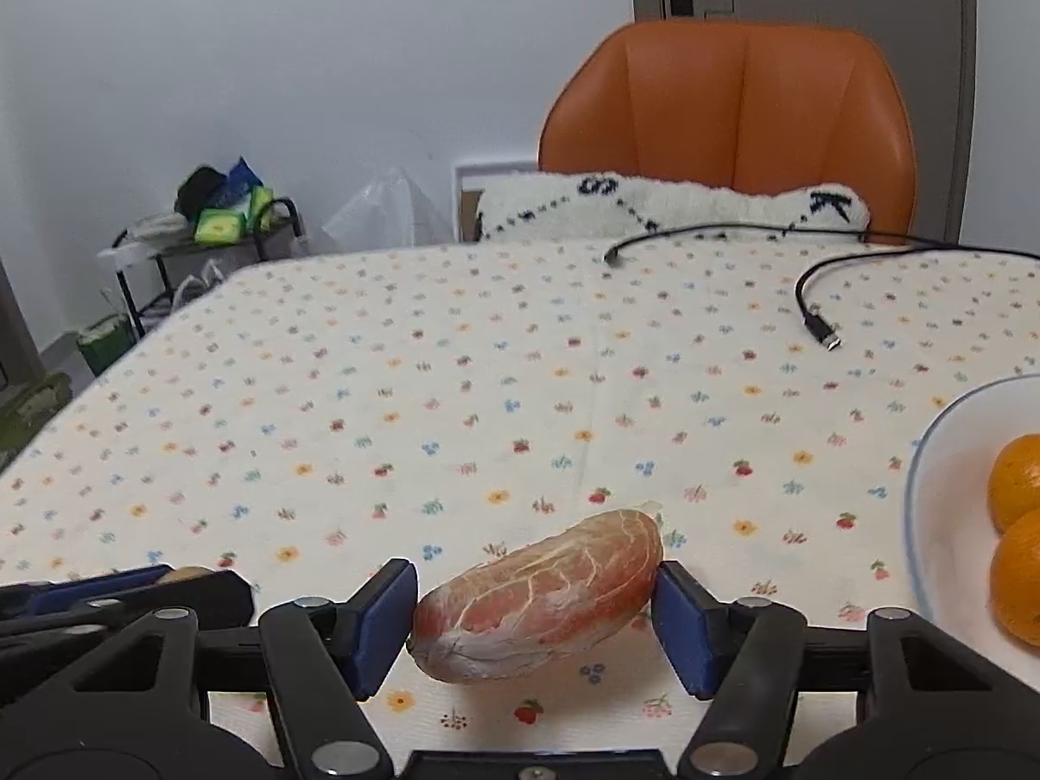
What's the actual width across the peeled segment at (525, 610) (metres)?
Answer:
0.023 m
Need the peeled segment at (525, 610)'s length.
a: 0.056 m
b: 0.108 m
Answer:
a
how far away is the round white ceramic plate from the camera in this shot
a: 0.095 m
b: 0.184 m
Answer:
b
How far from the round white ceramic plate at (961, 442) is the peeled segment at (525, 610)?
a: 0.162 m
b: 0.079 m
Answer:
a
